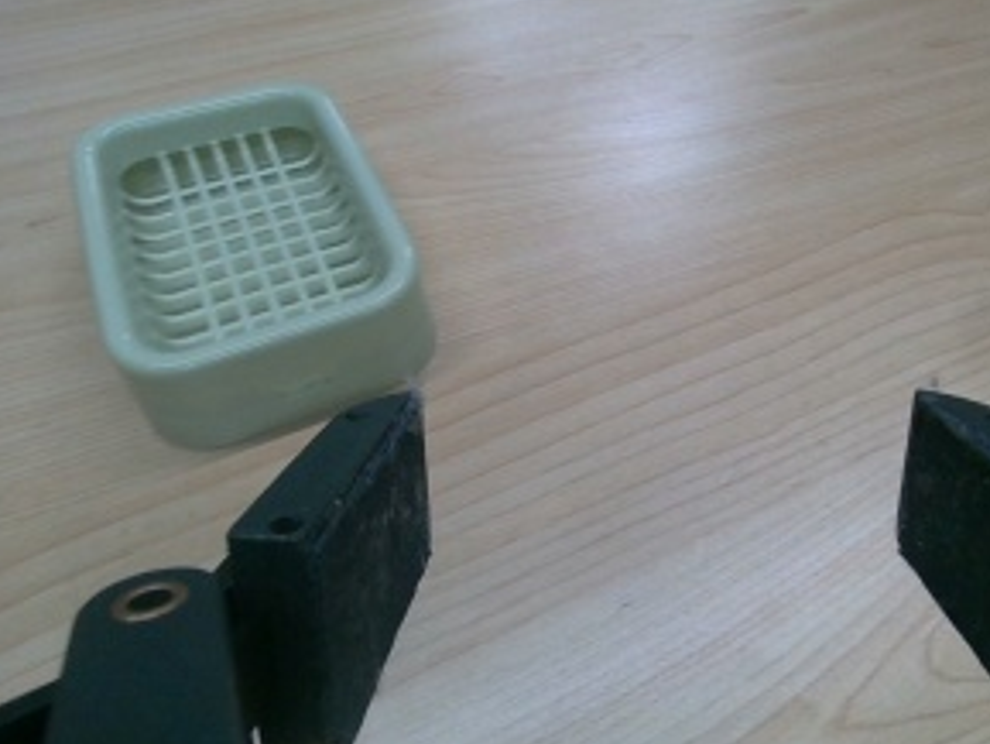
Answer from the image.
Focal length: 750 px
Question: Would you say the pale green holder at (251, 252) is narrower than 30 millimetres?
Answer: nope

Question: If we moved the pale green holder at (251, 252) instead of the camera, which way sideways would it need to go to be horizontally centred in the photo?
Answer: right

